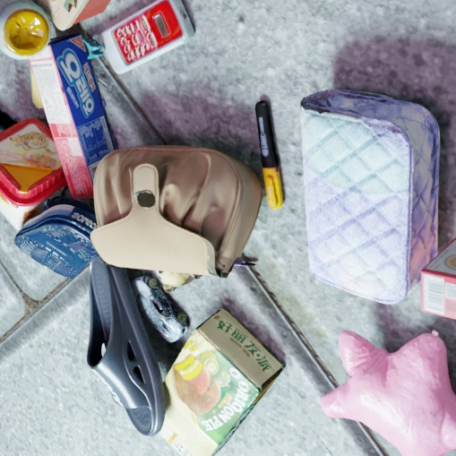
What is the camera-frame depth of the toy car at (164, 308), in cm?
113.3
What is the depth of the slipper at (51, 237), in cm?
111.7
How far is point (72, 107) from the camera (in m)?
1.026
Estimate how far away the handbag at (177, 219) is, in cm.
94.2
